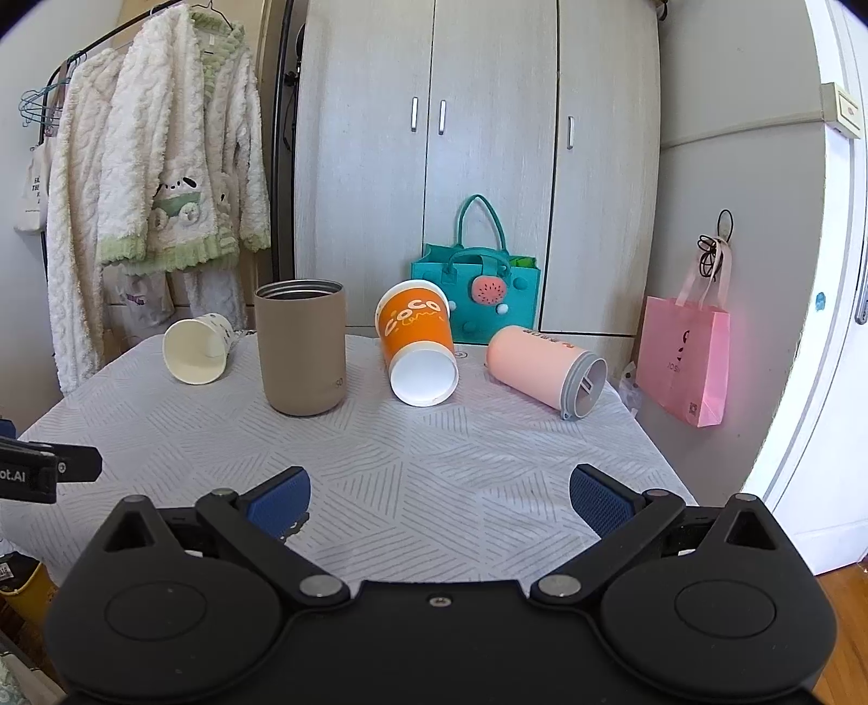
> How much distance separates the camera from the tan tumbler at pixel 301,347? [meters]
Approximately 0.298 m.
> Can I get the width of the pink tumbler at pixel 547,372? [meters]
0.059 m, roughly.
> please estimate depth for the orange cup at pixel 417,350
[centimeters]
Its depth is about 33.3 cm.
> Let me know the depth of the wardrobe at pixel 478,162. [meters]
Close to 0.966 m.
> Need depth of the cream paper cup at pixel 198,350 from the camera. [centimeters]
36.1 cm from the camera.
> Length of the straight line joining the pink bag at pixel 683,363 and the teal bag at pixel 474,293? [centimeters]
approx 53.4 cm
